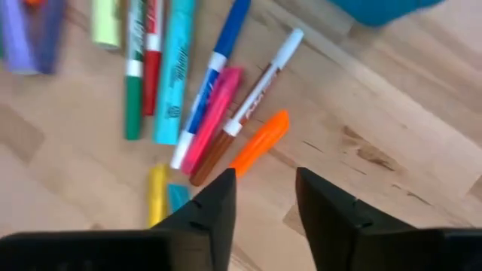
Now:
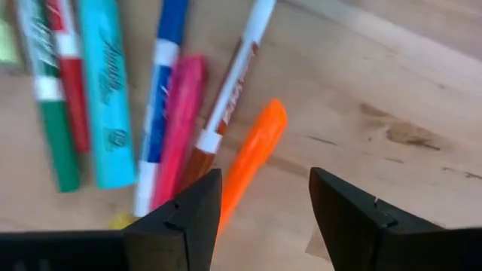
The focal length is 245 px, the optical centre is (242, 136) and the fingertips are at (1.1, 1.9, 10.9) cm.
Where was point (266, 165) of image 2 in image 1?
[267, 154]
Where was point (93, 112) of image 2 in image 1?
[162, 90]
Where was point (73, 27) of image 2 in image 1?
[161, 32]
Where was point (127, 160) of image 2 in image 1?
[175, 128]
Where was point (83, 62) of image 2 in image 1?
[162, 56]
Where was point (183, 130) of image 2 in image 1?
[216, 116]
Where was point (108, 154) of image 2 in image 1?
[164, 120]
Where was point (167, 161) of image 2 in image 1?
[201, 134]
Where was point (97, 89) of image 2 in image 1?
[168, 76]
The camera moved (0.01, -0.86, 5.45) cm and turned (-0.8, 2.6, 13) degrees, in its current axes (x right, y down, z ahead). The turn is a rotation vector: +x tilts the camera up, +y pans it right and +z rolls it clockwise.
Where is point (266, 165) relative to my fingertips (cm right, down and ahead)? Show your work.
Match in image 1: (267, 154)
Lens distortion: small
Without the rotation = (267, 154) rotated by (0.8, -2.6, -13) degrees = (259, 146)
Parallax in y = 146 - 165 = -19 px
Pixels from centre = 146 - 136 = 10 px
Depth = (focal length * move down - pixels from centre * move ahead) / parallax = (245 * (-0.86) - 10 * 5.45) / (-19) = (-210.7 - 54.5) / (-19) = -265.2 / (-19) = 14.0 cm
Right of the camera = (x - centre x) * depth / focal length = (266 - 242) * 14.0 / 245 = 1.4 cm
Down from the camera = (y - centre y) * depth / focal length = (165 - 136) * 14.0 / 245 = 1.7 cm
Offset = (right, down, depth) - fingertips = (1.4, 1.7, 14.0) - (1.1, 1.9, 10.9) = (0.3, -0.2, 3.1) cm
Between the fingers? no
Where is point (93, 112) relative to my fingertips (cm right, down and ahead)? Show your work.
Match in image 1: (162, 90)
Lens distortion: small
Without the rotation = (162, 90) rotated by (0.8, -2.6, -13) degrees = (140, 107)
Parallax in x = 140 - 93 = 47 px
Pixels from centre = 140 - 242 = -102 px
Depth = (focal length * move right - pixels from centre * move ahead) / parallax = (245 * 0.01 - (-102) * 5.45) / 47 = (2.45 - (-555.9)) / 47 = 558.35 / 47 = 11.9 cm
Right of the camera = (x - centre x) * depth / focal length = (93 - 242) * 11.9 / 245 = -7.2 cm
Down from the camera = (y - centre y) * depth / focal length = (112 - 136) * 11.9 / 245 = -1.2 cm
Offset = (right, down, depth) - fingertips = (-7.2, -1.2, 11.9) - (1.1, 1.9, 10.9) = (-8.3, -3.1, 1.0) cm
Between the fingers? no
